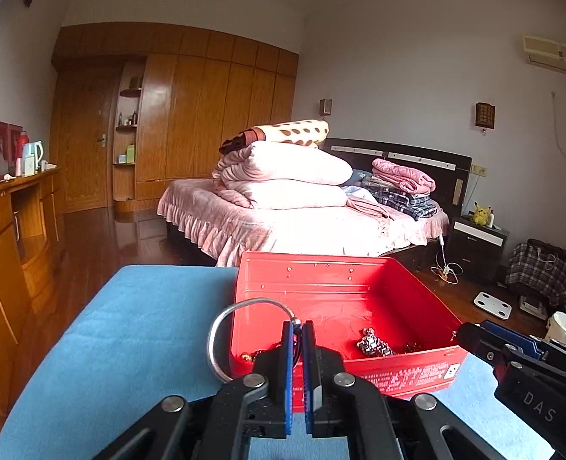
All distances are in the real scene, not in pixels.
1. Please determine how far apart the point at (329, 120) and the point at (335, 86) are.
1.7 feet
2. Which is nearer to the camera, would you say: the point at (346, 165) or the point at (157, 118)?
the point at (346, 165)
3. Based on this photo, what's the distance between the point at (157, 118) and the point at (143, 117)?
0.6 feet
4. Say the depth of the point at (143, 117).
8.9 feet
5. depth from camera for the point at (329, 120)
10.9 feet
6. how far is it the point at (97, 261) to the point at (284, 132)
5.3 feet
